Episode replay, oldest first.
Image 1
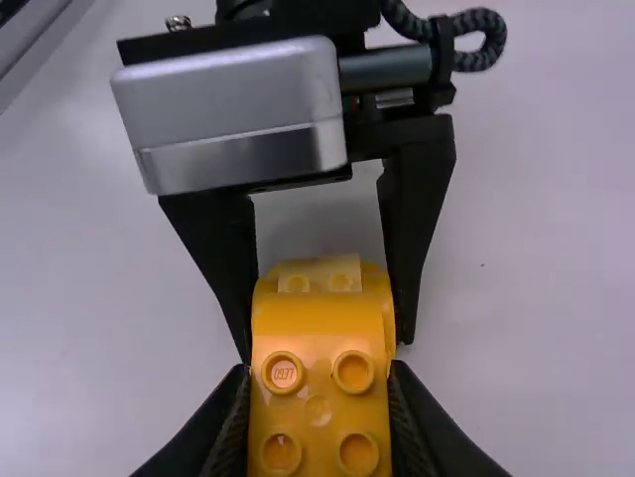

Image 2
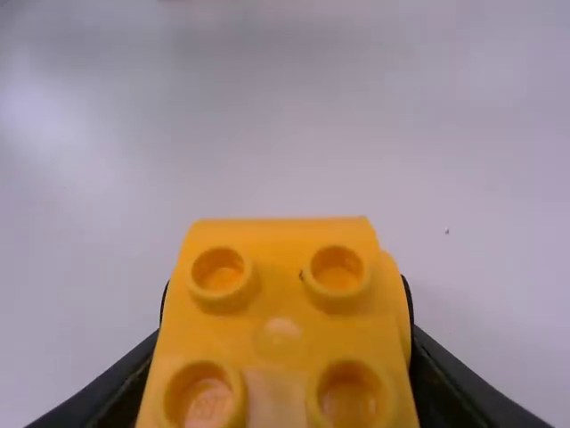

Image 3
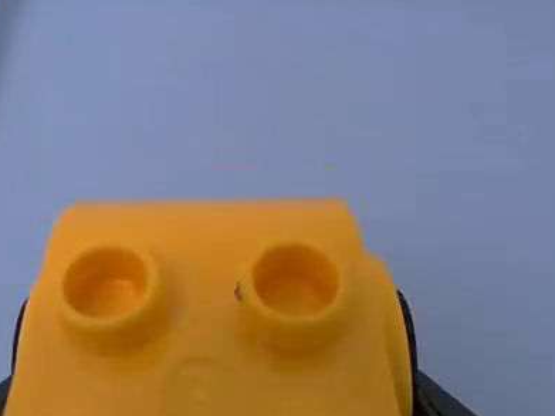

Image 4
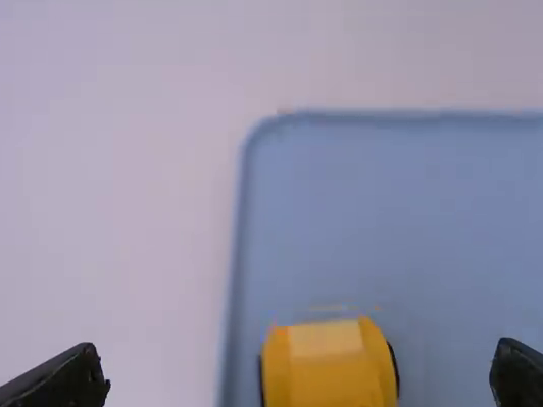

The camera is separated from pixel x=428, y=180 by 257 mm.
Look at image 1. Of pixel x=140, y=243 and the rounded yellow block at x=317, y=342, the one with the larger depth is pixel x=140, y=243.
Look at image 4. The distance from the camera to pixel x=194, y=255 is 247 mm.
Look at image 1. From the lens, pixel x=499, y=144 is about 237 mm away.
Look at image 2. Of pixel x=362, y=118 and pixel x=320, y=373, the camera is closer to pixel x=320, y=373.
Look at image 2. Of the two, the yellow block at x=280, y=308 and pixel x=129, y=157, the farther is pixel x=129, y=157.
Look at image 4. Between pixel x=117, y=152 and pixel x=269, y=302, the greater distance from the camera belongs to pixel x=117, y=152.
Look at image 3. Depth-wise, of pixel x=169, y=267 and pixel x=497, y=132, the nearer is pixel x=169, y=267.
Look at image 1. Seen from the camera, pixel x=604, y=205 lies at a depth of 202 mm.
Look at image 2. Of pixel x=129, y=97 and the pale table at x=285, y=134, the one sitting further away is pixel x=129, y=97.
